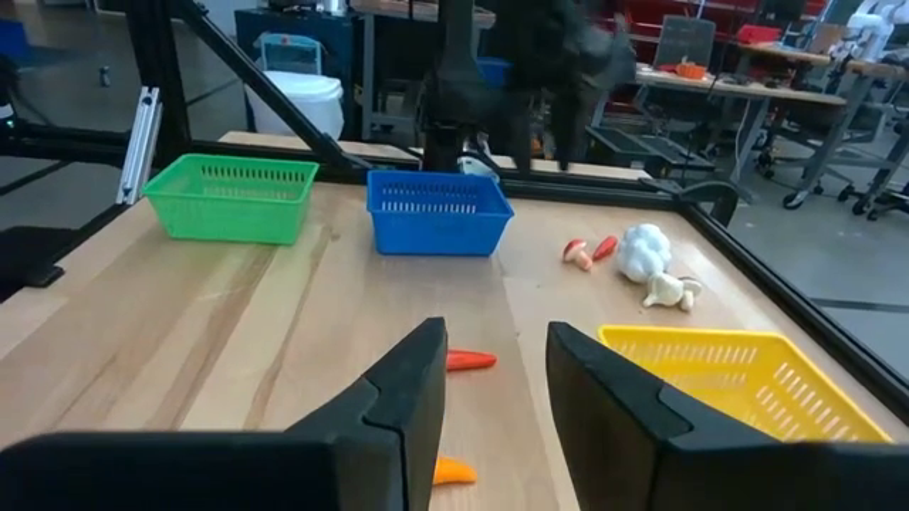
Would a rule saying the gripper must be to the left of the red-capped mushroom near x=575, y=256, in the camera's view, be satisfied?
Yes
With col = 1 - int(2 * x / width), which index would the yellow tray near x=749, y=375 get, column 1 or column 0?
Column 0
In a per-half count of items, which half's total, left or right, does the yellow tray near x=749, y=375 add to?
Right
